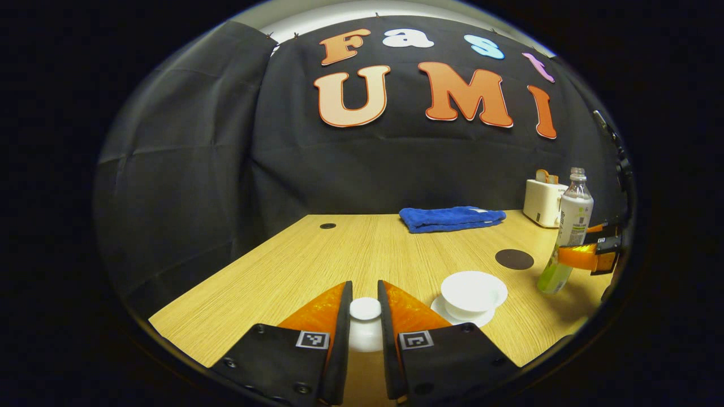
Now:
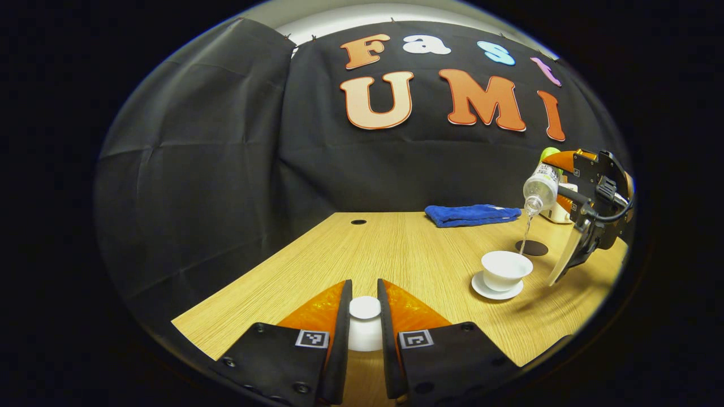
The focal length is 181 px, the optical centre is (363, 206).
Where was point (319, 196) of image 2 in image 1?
[292, 198]
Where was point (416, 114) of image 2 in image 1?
[391, 110]
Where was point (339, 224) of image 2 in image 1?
[306, 228]
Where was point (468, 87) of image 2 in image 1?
[449, 81]
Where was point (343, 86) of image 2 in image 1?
[316, 82]
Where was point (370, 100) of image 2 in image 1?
[343, 96]
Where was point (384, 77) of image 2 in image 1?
[360, 72]
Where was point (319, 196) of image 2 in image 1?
[291, 197]
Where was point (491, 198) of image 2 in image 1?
[474, 200]
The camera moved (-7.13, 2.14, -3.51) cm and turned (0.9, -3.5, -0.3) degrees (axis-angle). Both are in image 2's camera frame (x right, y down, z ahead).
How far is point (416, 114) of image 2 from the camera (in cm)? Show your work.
In image 1: (391, 110)
Lens distortion: too large to triangulate
Estimated depth ≈ 63.3 cm
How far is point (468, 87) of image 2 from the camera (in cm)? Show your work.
In image 1: (449, 81)
Lens distortion: too large to triangulate
Estimated depth ≈ 51.9 cm
